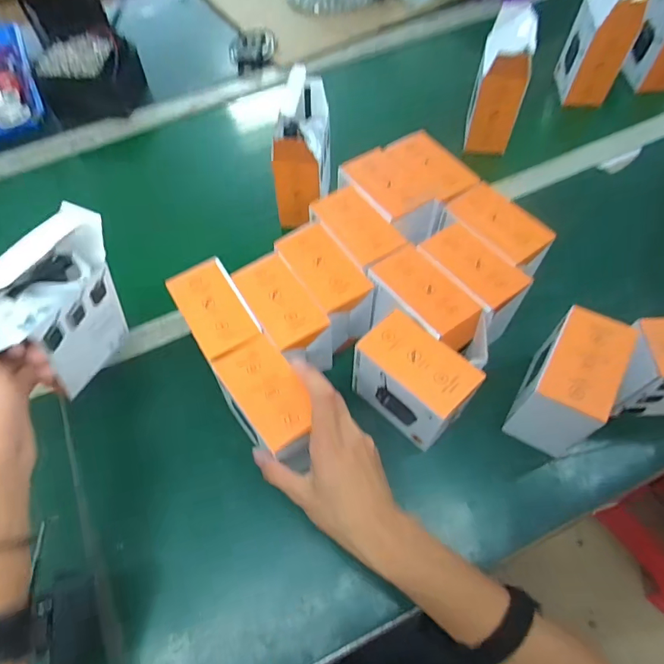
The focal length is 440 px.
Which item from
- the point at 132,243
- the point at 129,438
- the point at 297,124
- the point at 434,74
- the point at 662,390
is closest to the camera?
the point at 662,390

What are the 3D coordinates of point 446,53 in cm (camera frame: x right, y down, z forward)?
(22.3, -54.1, 95.9)

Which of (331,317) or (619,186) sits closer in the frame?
(331,317)

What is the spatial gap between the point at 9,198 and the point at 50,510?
1.838 ft

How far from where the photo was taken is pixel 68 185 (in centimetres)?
75.6

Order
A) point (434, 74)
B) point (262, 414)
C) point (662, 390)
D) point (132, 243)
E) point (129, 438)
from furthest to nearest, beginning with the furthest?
1. point (434, 74)
2. point (132, 243)
3. point (129, 438)
4. point (662, 390)
5. point (262, 414)

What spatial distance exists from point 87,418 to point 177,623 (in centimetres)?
25.1

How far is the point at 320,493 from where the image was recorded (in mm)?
358

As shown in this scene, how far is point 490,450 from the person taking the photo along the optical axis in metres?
0.47

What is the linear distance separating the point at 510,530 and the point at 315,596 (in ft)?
0.68

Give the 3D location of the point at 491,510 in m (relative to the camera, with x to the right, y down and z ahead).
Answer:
(0.163, 0.185, 0.439)

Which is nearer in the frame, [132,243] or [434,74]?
[132,243]

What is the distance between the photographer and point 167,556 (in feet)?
1.36

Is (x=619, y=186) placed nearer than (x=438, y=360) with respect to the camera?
No

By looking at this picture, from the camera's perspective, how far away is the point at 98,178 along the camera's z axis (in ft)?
2.54

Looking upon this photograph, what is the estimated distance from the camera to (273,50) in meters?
0.92

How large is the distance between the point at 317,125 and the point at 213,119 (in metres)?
0.31

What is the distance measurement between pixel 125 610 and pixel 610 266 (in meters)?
0.75

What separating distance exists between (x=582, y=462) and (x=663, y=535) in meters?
0.67

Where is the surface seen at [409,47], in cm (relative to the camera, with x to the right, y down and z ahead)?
(15.0, -55.8, 96.6)

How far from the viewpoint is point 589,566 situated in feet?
3.67

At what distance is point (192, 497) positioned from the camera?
0.45 metres

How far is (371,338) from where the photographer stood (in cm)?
43.7
